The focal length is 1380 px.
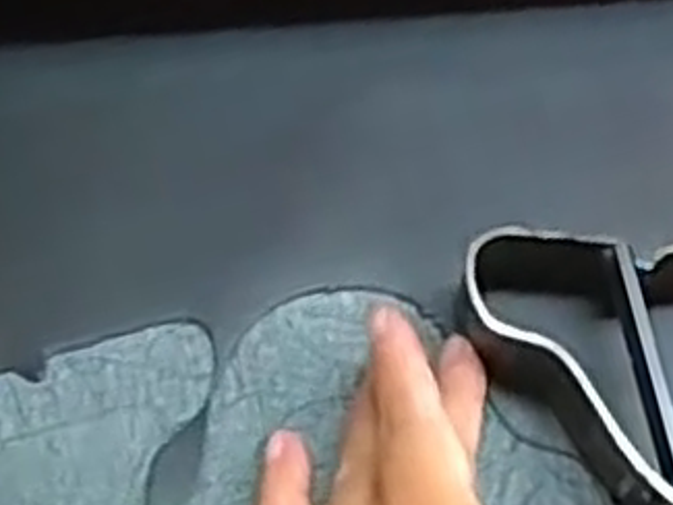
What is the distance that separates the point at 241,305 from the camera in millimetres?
428

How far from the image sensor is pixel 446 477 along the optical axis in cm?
34.7

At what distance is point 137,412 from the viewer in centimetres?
41.3

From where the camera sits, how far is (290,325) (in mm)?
426

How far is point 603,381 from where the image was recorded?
41.9 cm

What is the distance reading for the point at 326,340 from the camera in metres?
0.424

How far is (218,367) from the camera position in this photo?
420 mm

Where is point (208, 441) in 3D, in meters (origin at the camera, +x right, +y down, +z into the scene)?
(-0.037, 0.055, 0.409)

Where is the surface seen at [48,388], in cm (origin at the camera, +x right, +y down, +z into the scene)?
(-8.5, 4.0, 41.6)

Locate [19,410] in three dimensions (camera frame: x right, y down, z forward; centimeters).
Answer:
(-9.3, 4.6, 41.3)

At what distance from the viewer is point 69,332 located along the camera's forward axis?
42.4 cm

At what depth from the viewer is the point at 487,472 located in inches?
15.93
